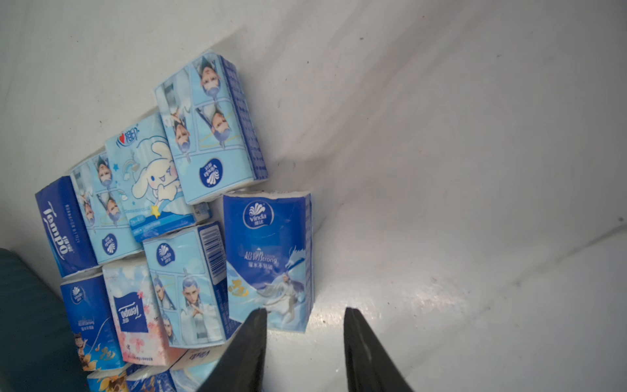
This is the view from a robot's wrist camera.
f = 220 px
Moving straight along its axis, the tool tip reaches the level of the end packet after twenty-four millimetres.
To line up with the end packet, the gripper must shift left.
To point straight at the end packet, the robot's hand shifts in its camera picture up.
